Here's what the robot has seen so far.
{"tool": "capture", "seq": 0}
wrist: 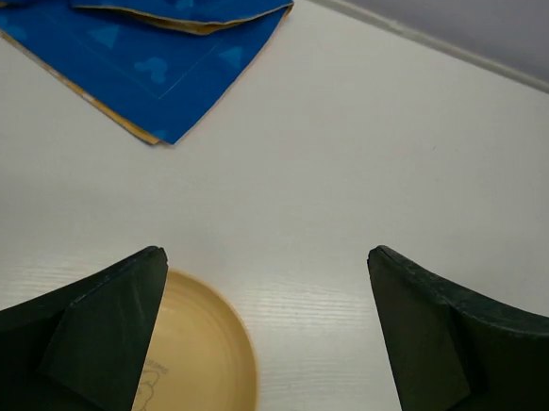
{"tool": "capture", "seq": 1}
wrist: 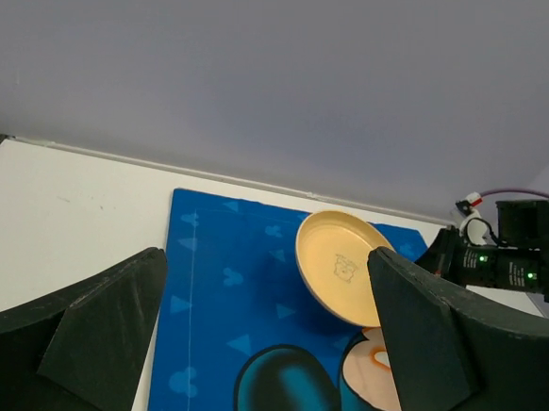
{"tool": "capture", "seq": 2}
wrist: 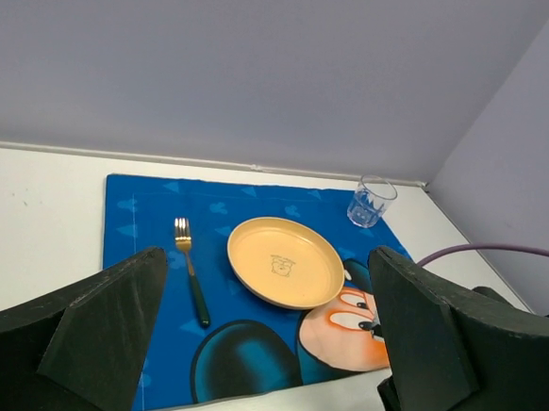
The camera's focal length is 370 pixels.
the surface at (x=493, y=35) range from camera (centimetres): 79.2
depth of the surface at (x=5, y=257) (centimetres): 47.1
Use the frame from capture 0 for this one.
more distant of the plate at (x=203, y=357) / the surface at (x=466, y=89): surface at (x=466, y=89)
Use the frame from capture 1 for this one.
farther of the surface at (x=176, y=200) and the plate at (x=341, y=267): surface at (x=176, y=200)
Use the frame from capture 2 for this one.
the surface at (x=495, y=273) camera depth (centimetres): 81.9
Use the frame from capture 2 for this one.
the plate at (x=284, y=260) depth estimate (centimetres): 61.7
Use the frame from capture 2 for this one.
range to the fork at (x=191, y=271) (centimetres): 54.1
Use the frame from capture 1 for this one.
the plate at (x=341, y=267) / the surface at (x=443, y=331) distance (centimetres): 49.5
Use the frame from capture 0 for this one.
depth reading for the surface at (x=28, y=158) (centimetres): 33.6
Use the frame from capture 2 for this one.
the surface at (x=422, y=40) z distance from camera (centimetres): 75.0
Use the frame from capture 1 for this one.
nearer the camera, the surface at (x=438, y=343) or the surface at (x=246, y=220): surface at (x=438, y=343)
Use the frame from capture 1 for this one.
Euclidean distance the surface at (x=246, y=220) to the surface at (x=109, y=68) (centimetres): 34.9
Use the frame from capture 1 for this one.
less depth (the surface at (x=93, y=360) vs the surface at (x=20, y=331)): surface at (x=20, y=331)
